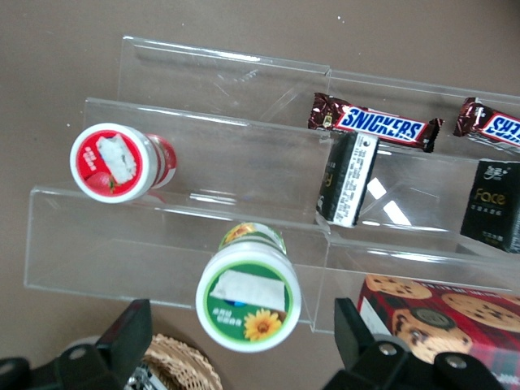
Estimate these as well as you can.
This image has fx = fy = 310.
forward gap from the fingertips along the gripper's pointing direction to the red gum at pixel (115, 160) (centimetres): 6.5
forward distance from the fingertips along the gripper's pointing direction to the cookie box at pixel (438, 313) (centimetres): 3.4
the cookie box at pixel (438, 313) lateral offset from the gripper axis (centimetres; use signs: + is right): 11.7
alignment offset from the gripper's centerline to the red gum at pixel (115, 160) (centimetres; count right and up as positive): (-9.1, 6.9)
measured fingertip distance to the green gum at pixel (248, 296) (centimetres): 0.5
